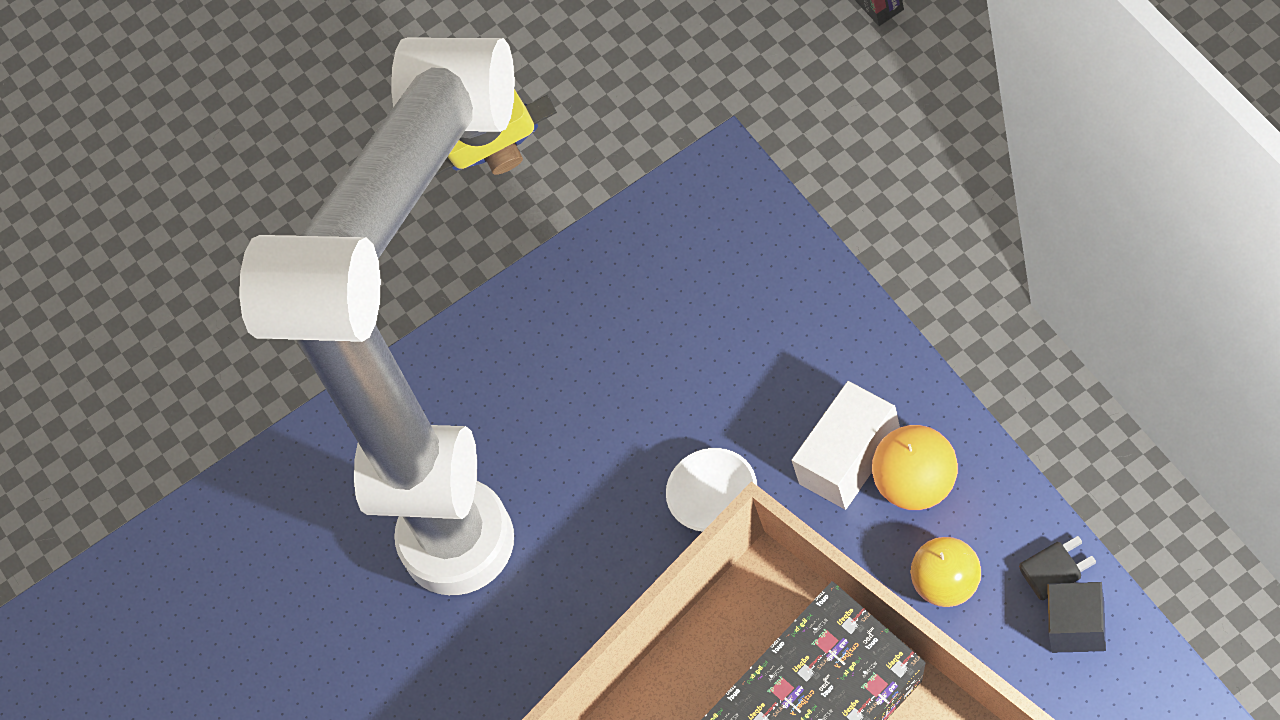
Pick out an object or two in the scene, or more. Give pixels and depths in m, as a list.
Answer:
- cube [1076,617]: 2.435 m
- bowl [706,485]: 2.604 m

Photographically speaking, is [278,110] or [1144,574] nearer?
[1144,574]

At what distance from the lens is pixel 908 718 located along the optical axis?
2466 mm

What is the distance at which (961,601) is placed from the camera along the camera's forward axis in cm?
248.3

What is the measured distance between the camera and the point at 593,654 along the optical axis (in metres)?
2.469

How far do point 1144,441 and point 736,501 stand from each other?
38.66 inches

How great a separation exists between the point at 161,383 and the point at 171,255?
18.6 centimetres

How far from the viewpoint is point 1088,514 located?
10.917 feet

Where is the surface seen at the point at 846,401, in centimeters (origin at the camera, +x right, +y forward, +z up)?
(18.2, 256.3, -3.6)

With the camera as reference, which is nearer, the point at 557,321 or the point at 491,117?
the point at 491,117

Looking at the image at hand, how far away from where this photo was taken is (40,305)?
373.6 centimetres

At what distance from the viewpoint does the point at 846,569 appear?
2462mm

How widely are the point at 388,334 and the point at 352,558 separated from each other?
100.0 centimetres

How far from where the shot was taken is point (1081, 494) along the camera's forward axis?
3341 mm

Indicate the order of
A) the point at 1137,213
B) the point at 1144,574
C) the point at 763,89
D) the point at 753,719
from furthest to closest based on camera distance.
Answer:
the point at 763,89
the point at 1144,574
the point at 1137,213
the point at 753,719

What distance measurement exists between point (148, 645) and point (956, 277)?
1.249 m

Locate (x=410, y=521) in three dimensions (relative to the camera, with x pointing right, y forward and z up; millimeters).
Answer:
(-199, 2524, -140)

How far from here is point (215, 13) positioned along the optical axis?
3.905 m
